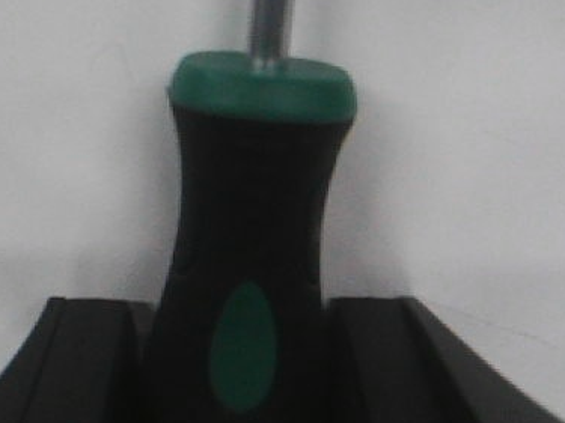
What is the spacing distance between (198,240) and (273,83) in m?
0.023

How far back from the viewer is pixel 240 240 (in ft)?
0.322

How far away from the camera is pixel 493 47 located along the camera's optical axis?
0.119 m

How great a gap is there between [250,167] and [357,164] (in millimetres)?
31

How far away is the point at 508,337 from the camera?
0.433ft

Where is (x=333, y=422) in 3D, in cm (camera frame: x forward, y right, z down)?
(10.4, 0.7, 2.8)

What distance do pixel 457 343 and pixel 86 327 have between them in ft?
0.158

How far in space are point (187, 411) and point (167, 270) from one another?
0.027 metres

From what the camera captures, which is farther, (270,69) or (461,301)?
(461,301)

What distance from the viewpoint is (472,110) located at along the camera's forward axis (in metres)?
0.121

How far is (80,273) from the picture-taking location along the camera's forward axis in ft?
0.397

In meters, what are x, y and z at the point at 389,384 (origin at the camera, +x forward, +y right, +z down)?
(0.094, 0.013, 0.021)

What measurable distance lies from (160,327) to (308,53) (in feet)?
0.155

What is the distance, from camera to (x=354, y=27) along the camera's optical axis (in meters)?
0.114

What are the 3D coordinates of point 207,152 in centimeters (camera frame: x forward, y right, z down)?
(9.6, -1.0, -0.8)

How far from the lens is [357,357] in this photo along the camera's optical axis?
0.098 metres

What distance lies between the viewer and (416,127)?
12.1 centimetres

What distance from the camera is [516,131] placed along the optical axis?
12.3 cm

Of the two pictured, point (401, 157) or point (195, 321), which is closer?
point (195, 321)

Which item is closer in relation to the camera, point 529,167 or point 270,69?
point 270,69
